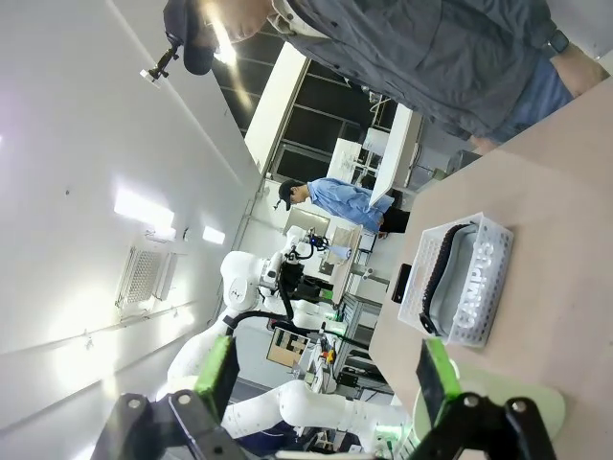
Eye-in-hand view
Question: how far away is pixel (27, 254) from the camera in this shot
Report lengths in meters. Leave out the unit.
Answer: 1.449

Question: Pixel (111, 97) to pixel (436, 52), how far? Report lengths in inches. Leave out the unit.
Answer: 74.7

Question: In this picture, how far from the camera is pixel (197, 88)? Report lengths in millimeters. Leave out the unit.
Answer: 2604

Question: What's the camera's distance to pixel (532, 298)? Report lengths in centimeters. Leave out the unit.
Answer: 44.1

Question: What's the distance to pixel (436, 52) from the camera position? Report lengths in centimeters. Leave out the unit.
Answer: 51.9

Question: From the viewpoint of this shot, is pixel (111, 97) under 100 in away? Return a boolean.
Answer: true

